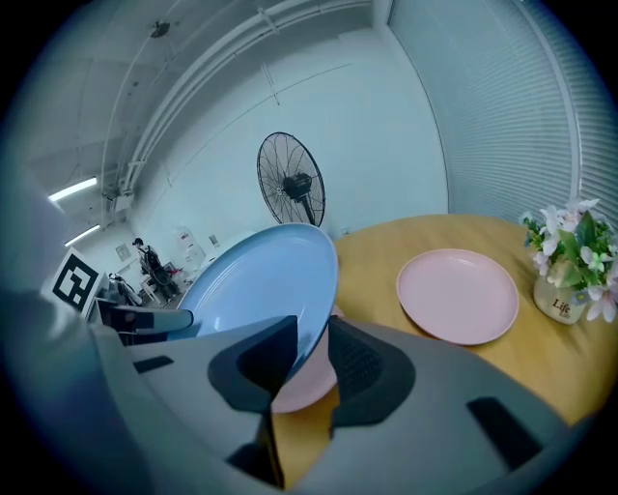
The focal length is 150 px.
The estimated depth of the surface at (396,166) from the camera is 45.3 in.
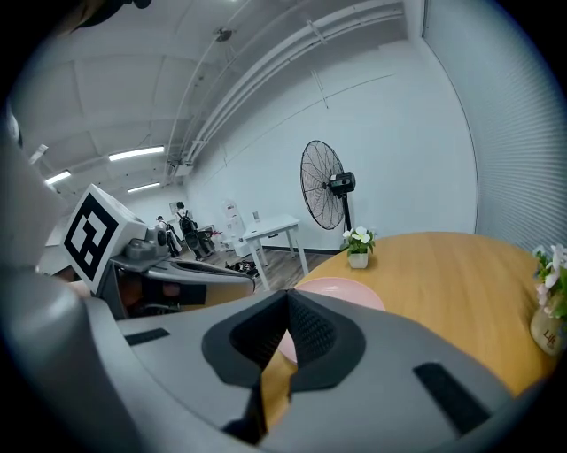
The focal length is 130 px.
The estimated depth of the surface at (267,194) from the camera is 91.1 in.
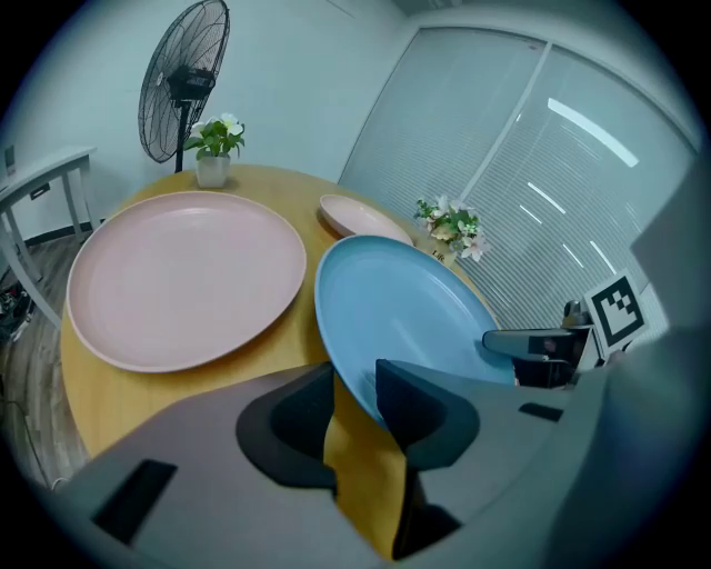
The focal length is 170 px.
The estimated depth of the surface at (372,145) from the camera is 45.1 in.
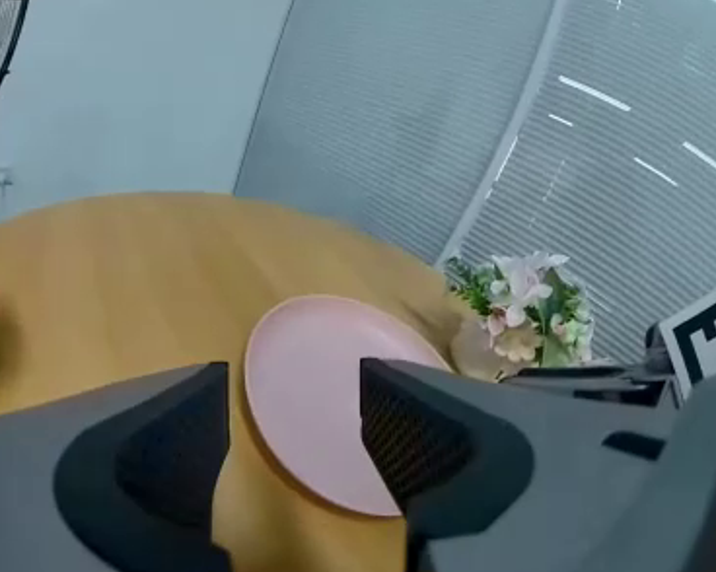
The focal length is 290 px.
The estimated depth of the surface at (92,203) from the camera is 12.7 in.
